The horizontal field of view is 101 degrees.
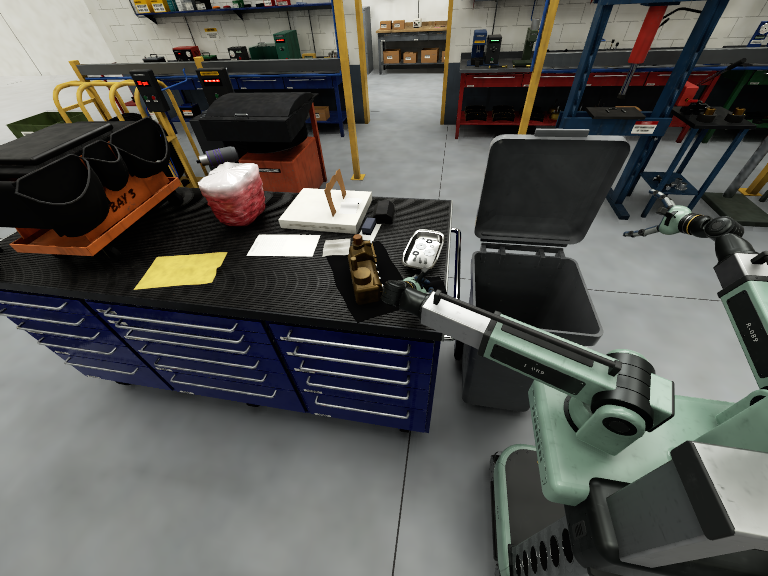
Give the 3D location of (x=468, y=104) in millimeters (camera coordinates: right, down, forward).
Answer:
(1347, -2925, 5076)

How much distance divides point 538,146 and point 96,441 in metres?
2.719

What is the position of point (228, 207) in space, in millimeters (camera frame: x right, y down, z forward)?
(-657, -340, 1345)

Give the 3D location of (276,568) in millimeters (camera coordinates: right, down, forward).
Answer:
(-468, 1221, 1386)

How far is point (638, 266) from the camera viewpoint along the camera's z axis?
264.3 cm

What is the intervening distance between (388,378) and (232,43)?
6220 millimetres

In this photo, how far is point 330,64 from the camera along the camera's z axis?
3210 millimetres

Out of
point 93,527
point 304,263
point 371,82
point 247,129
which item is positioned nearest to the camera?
point 304,263

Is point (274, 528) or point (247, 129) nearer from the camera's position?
point (274, 528)

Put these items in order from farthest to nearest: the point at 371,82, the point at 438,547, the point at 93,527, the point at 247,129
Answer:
the point at 371,82 > the point at 247,129 > the point at 93,527 > the point at 438,547

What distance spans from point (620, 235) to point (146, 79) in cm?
468.5

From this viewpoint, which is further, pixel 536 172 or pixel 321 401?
pixel 321 401

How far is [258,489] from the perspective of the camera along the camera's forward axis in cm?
160.6

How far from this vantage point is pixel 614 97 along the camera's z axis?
15.335 ft

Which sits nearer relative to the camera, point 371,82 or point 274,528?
point 274,528

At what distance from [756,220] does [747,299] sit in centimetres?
344.5

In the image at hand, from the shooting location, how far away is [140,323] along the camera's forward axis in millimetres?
1323

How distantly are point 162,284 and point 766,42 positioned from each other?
7.023 metres

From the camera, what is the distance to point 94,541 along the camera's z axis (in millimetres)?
1485

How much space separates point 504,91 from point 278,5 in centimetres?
347.6

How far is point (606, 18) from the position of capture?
2.334 metres

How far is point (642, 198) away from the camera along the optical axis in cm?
339.4

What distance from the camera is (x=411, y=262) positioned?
123.3 centimetres
